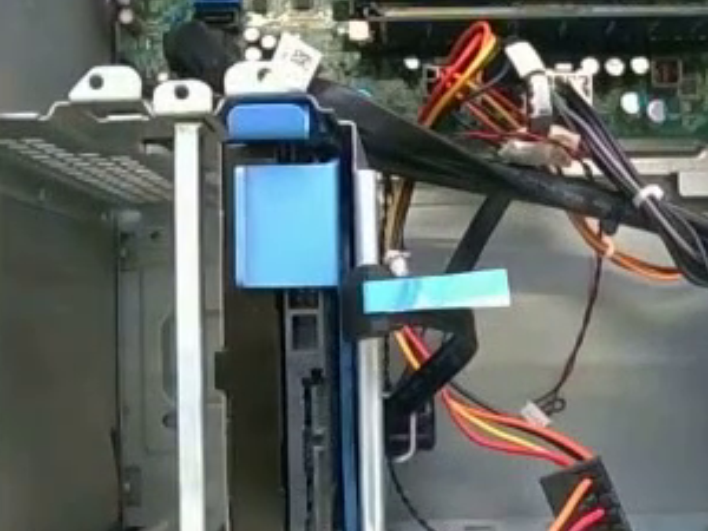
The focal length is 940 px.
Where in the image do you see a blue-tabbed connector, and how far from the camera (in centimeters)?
[437,289], 19.0 centimeters

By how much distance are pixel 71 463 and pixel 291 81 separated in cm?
15.4

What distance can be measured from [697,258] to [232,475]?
155 mm

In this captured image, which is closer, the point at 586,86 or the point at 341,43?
the point at 586,86

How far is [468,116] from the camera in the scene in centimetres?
29.5

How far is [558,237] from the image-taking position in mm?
354

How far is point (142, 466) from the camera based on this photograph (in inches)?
13.98

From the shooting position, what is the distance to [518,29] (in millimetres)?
320

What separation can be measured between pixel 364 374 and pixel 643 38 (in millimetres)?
186

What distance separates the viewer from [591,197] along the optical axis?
0.947ft

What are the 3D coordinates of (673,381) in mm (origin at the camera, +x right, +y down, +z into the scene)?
(122, 44, 347)

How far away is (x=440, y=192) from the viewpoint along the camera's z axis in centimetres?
35.4

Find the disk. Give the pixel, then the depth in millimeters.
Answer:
(296, 440), 203 millimeters

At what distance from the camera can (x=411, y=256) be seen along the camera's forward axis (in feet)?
1.159

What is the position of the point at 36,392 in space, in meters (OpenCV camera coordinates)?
(-0.089, 0.036, 0.270)

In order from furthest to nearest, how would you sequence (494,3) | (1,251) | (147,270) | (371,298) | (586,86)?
(147,270), (494,3), (586,86), (1,251), (371,298)

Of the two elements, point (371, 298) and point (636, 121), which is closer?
point (371, 298)

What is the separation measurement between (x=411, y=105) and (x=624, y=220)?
9.3 centimetres

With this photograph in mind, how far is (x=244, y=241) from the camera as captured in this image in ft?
0.656
